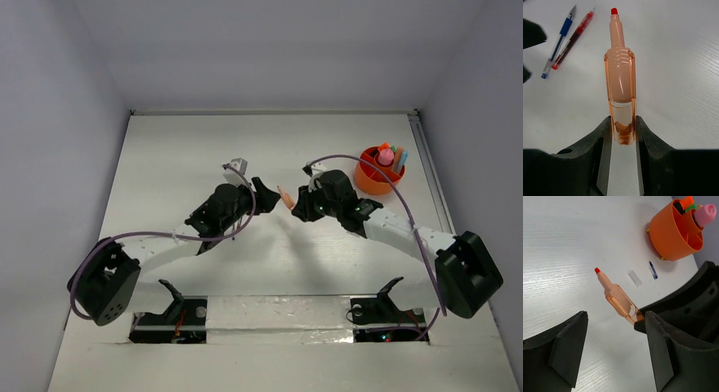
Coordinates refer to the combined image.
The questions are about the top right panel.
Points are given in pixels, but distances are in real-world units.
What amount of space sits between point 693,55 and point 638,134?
15.2 centimetres

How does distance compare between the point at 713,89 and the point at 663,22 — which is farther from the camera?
the point at 663,22

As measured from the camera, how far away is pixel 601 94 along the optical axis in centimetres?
25.6

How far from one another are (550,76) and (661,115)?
8.17 inches

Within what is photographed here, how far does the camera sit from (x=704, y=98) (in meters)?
0.199

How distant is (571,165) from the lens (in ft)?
0.154

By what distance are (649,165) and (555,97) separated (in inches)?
10.83

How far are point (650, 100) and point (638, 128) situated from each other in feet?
0.392

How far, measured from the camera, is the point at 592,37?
260mm

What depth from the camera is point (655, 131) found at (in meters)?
0.224

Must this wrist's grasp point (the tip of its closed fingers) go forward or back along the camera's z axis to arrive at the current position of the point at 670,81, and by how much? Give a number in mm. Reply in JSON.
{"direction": "forward", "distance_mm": 65}

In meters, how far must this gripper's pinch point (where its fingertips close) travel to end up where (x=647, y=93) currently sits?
0.090

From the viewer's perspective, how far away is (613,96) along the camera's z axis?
138 mm

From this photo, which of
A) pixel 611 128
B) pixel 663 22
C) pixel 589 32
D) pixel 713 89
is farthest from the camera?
pixel 589 32

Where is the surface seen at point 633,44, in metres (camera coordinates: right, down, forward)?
(0.019, -0.077, 0.233)

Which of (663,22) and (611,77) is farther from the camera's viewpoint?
(663,22)

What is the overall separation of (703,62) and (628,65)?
11.8 cm

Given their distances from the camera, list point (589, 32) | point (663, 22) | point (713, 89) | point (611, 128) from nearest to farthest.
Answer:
point (611, 128) → point (713, 89) → point (663, 22) → point (589, 32)

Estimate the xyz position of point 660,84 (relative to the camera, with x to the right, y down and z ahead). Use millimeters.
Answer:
(54, -18, 220)

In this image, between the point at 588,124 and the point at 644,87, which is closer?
the point at 644,87

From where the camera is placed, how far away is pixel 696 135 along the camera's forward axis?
20.4 cm

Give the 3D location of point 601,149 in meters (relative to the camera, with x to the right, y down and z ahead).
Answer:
(-0.011, 0.028, 0.089)

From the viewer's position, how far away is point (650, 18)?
0.223 metres

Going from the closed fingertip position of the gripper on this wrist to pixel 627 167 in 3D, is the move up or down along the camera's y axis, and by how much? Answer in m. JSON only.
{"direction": "down", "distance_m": 0.084}

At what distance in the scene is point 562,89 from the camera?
0.285 m

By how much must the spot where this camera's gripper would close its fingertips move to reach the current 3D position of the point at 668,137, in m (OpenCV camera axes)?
(0.062, 0.033, 0.068)

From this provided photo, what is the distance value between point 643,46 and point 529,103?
9.41 inches
